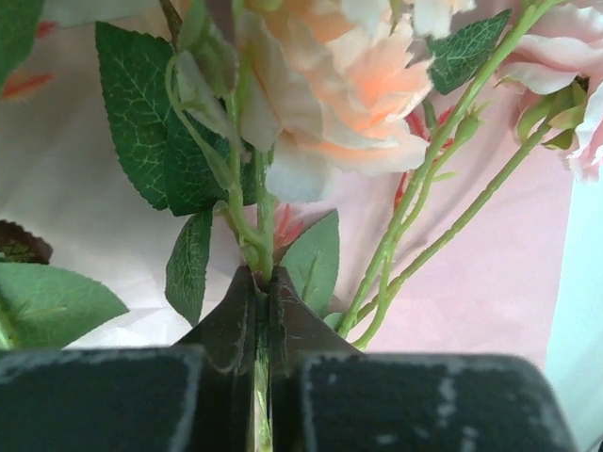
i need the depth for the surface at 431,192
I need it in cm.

Around 17.7 cm

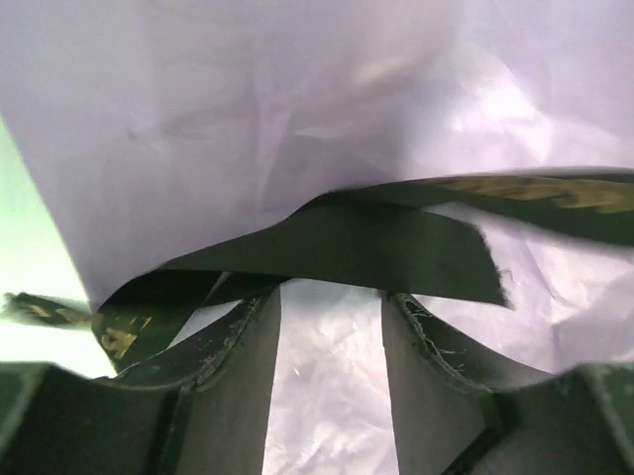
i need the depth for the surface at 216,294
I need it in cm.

Around 17.8 cm

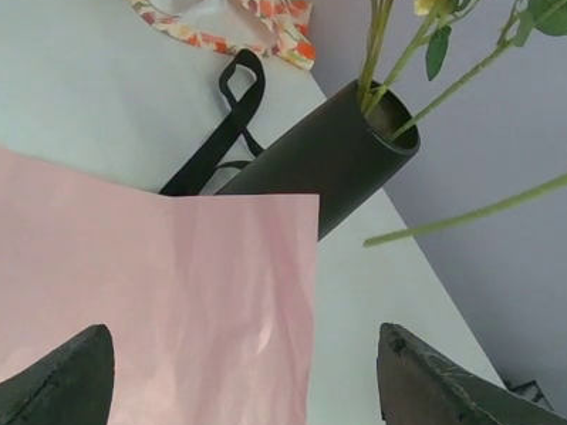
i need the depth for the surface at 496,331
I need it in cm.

Around 82.9 cm

